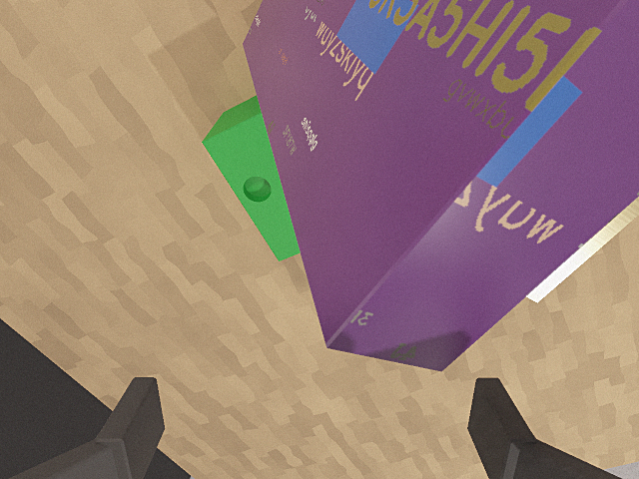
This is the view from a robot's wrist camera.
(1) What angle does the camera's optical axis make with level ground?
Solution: 58 deg.
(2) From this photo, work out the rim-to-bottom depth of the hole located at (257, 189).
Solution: 0.7 cm.
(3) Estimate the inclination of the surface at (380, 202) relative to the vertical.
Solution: 14 deg.
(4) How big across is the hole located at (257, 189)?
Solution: 1.6 cm.
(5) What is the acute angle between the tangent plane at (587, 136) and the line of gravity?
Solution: 76 deg.
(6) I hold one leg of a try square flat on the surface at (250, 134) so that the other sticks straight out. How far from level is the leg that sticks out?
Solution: 90 deg.
